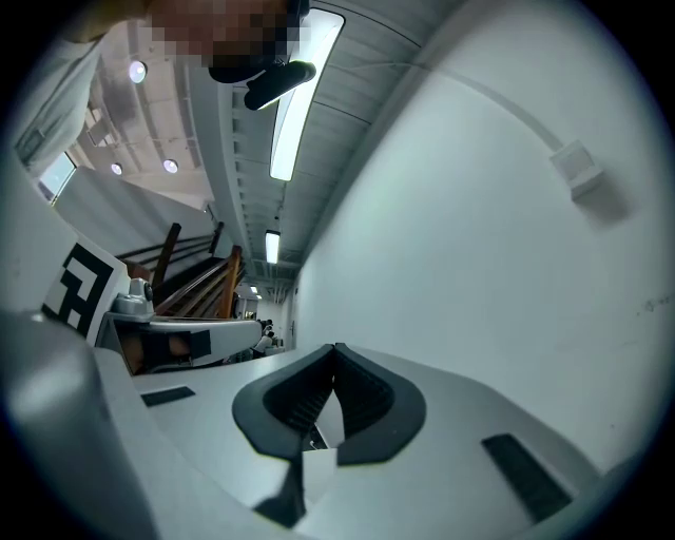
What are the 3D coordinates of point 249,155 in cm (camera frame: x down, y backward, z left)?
(-110.1, -124.2, 86.9)

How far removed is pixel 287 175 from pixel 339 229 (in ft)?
2.029

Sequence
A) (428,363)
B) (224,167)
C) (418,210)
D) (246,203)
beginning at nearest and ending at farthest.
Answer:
(428,363) → (418,210) → (224,167) → (246,203)

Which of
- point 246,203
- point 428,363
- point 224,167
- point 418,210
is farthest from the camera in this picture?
point 246,203

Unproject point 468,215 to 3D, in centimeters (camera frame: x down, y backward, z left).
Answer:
(-14.2, -34.7, -34.8)

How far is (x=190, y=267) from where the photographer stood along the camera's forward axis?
287.6 centimetres

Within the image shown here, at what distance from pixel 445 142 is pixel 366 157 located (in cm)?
71.0

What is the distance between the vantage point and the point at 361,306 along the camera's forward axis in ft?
2.745

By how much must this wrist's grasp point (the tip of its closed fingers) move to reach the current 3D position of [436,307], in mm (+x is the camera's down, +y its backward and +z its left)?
(61, -313, -292)

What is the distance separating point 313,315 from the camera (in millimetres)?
1759

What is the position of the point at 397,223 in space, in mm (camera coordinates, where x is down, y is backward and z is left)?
(-193, -639, -246)

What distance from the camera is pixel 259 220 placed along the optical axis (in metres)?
2.266

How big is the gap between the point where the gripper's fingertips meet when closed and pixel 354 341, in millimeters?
820

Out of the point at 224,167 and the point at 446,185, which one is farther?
the point at 224,167

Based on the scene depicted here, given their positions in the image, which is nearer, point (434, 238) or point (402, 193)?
point (434, 238)

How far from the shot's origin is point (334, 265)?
1317 millimetres

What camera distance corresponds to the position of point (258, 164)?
1.350 metres

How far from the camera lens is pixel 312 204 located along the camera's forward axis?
6.310 feet

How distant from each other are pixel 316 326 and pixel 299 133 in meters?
1.658

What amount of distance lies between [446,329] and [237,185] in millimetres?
2214

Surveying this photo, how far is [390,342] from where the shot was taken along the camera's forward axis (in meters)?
0.577

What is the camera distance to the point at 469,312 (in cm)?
32.1

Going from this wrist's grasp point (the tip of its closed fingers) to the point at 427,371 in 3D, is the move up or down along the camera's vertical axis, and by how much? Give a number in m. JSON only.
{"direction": "down", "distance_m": 0.252}

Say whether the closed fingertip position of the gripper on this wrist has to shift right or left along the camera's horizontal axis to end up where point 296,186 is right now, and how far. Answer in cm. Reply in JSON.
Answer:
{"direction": "left", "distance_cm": 46.3}

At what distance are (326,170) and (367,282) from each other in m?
1.262

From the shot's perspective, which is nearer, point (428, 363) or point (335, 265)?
point (428, 363)

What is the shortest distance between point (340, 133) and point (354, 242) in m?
0.951
